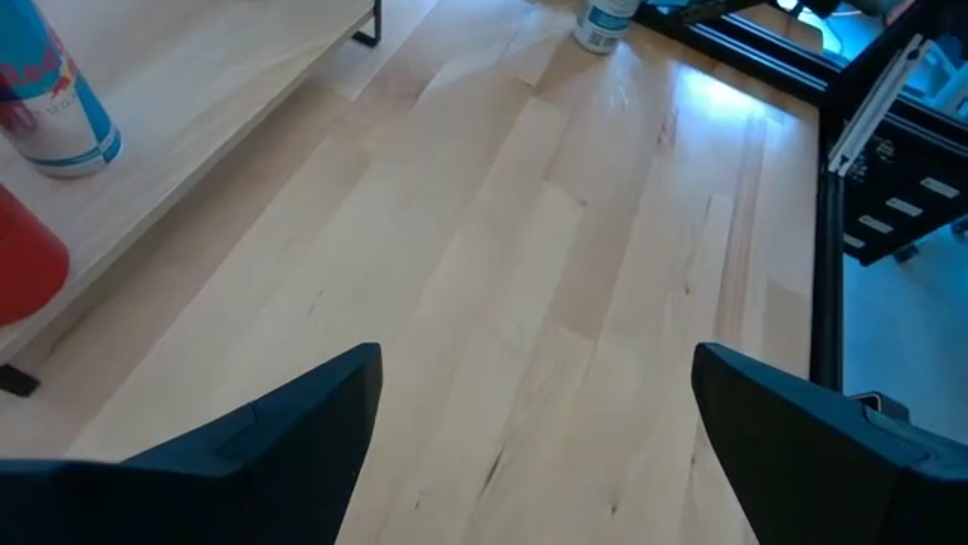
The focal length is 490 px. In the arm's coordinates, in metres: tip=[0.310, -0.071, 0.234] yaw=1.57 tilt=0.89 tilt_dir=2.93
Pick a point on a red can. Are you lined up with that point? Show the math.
Red can: at (35, 259)
Going straight down, the gripper lands at: (414, 486)
Gap right in the picture ≈ -0.214 m
Gap up in the picture ≈ 0.097 m
Picture right, in the arm's axes = (cos(yaw), sin(yaw)) = (cos(1.57), sin(1.57)) = (0.001, 1.000)
Picture up, in the arm's axes = (-sin(yaw), cos(yaw)) = (-1.000, 0.001)
Move = gap right * picture right + gap up * picture up = -0.214 * (0.001, 1.000) + 0.097 * (-1.000, 0.001) = (-0.097, -0.214) m
Target = tip + move = (0.310, -0.071) + (-0.097, -0.214) = (0.213, -0.285) m
Length of the move = sqrt((-0.097)^2 + (-0.214)^2) = 0.235 m
Lined up (within 0.02 m)? 0.235 >= 0.02, so no
